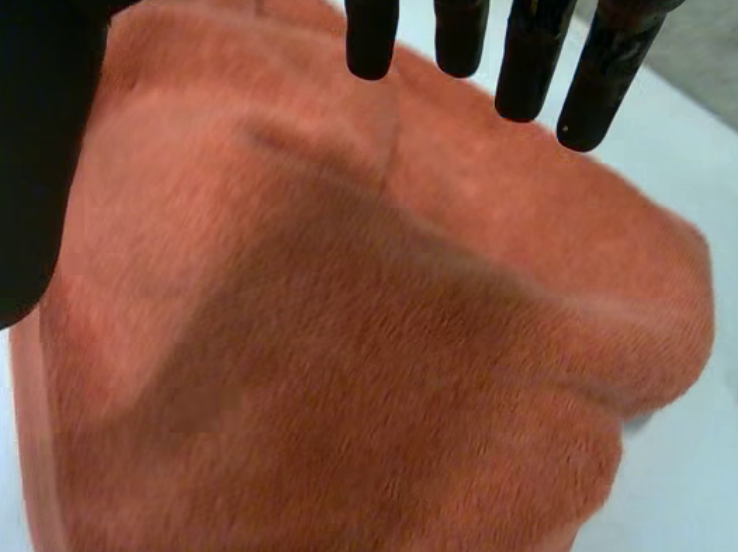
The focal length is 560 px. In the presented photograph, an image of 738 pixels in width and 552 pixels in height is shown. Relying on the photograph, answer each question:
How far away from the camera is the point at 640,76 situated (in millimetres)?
613

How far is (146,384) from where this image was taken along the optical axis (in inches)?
7.21

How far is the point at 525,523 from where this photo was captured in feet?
0.640

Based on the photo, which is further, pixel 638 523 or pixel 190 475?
pixel 638 523

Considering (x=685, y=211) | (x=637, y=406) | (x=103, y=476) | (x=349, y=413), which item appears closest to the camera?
(x=103, y=476)

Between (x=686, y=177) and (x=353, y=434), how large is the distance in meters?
0.411

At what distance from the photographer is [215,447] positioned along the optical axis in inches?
7.10

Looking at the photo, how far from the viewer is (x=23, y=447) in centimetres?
16.5

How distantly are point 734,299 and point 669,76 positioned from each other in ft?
1.242

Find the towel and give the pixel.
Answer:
(369,361)

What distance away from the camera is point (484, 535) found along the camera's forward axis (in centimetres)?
18.9

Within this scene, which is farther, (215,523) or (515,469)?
(515,469)

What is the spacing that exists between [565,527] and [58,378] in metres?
0.184

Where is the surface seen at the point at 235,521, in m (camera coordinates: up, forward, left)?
(-0.076, 0.170, 0.041)

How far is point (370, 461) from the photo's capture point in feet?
0.640

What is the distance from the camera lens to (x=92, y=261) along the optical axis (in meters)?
0.202

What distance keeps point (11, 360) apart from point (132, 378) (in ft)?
0.132

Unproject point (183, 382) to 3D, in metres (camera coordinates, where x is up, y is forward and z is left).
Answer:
(-0.036, 0.187, 0.063)
